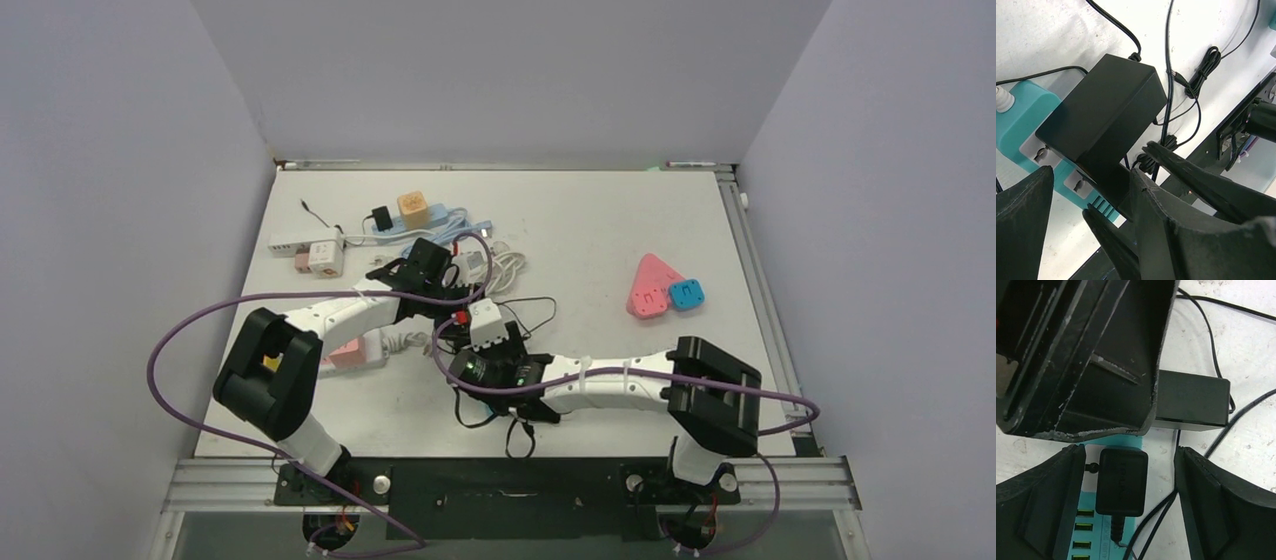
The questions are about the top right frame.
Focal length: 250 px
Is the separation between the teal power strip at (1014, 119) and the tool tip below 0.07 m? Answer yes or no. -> Yes.
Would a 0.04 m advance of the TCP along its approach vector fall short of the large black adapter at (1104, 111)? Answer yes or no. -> No.
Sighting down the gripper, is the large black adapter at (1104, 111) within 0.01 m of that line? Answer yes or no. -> No.
